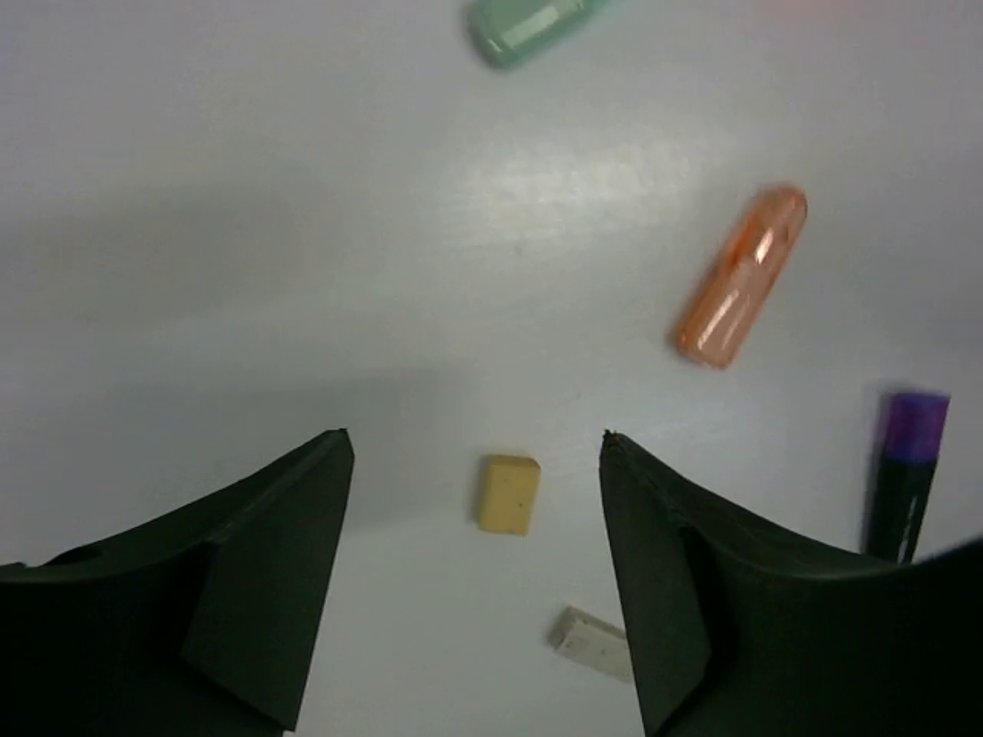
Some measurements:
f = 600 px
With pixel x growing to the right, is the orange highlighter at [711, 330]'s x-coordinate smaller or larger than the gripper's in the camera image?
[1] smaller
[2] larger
2

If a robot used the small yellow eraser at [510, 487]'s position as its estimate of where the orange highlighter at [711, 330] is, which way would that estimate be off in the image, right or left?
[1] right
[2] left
2

